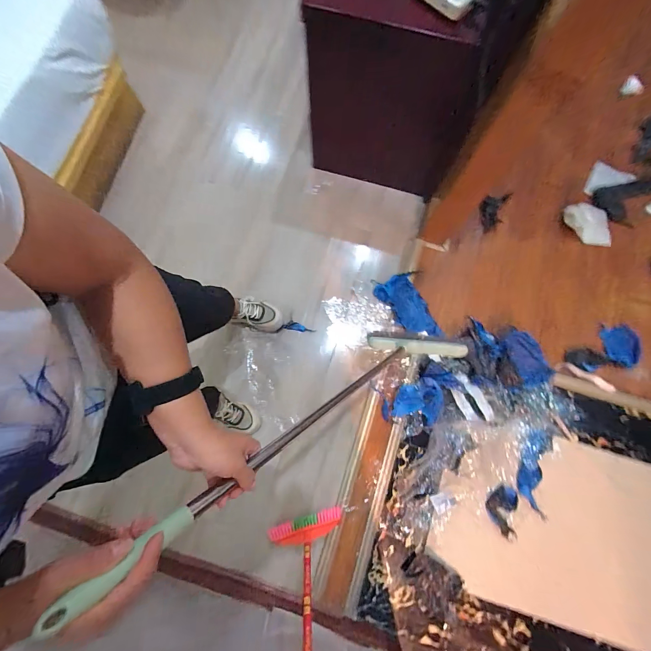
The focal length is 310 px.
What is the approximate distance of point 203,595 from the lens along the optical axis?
0.94 metres

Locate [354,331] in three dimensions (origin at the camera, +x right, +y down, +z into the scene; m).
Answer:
(0.111, 0.023, 1.180)

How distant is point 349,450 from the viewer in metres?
1.14

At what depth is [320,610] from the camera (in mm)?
1012

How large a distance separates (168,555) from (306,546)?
0.46 metres

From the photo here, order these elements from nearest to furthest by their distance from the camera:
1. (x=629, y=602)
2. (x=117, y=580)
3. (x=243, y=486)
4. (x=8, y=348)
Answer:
1. (x=8, y=348)
2. (x=117, y=580)
3. (x=243, y=486)
4. (x=629, y=602)

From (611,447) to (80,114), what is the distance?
2.19 metres

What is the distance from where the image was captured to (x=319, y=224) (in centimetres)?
126.3

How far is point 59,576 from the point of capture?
0.836 feet

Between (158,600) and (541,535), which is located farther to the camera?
(541,535)

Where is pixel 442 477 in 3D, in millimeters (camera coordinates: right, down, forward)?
(403, 523, 1081)

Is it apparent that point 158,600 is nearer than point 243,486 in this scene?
No

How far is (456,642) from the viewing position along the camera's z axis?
1.02 meters

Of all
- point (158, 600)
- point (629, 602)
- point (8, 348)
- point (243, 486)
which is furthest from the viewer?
point (629, 602)

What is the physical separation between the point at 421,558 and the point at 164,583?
0.81 m

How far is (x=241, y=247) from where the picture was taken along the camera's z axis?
1299 mm

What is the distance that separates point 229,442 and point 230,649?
2.853 feet

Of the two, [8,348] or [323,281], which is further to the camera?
[323,281]

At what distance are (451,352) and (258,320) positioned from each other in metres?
0.63

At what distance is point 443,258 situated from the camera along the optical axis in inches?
49.45

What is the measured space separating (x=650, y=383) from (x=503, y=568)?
0.86 meters

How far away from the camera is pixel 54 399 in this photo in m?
0.21

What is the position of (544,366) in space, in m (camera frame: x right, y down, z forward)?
(0.793, 0.148, 1.137)
